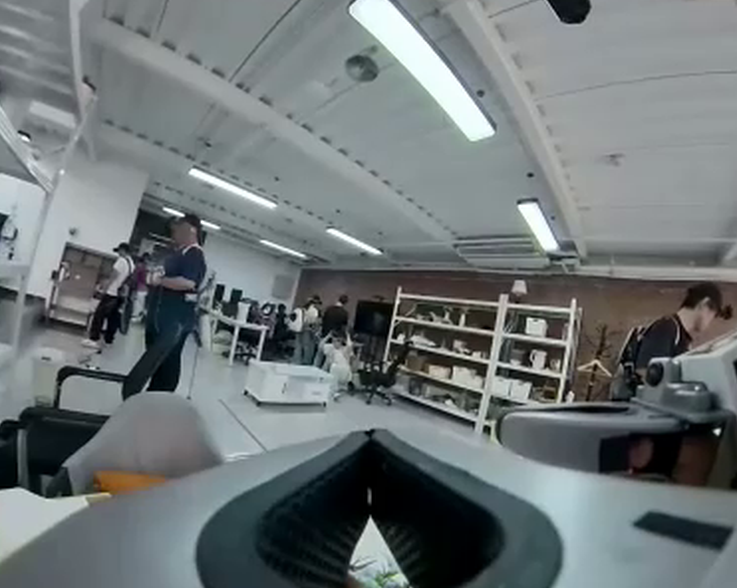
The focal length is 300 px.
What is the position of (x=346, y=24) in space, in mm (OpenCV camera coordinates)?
(-132, -1737, 1545)

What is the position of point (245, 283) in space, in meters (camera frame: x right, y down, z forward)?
(-2.310, -0.200, 5.396)

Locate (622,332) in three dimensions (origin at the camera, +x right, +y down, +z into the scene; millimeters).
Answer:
(3407, 534, 3354)

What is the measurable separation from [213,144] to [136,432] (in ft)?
12.032

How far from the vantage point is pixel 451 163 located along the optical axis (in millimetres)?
2921

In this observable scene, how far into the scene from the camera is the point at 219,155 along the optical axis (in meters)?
3.561

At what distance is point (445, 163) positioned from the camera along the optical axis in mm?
2960

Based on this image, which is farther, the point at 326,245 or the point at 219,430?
the point at 326,245

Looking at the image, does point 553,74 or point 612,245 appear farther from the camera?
point 612,245

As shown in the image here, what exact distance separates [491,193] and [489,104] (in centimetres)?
144.0

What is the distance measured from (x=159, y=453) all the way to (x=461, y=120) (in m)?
2.267

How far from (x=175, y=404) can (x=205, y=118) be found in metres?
3.194

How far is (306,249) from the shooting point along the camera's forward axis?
5467 millimetres

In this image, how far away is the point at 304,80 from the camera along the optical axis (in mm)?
2117

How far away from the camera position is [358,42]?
1679mm

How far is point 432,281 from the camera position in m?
5.199

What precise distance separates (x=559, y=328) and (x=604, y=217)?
160.1 cm

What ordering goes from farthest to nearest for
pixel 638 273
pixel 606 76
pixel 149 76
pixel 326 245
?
pixel 326 245 > pixel 638 273 > pixel 149 76 > pixel 606 76

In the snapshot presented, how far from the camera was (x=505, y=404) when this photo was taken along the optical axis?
3938 millimetres

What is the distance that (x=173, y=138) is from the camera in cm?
324.2

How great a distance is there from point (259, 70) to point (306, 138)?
0.852m

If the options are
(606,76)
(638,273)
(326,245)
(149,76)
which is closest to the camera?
(606,76)

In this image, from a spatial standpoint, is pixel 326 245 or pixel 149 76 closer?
pixel 149 76
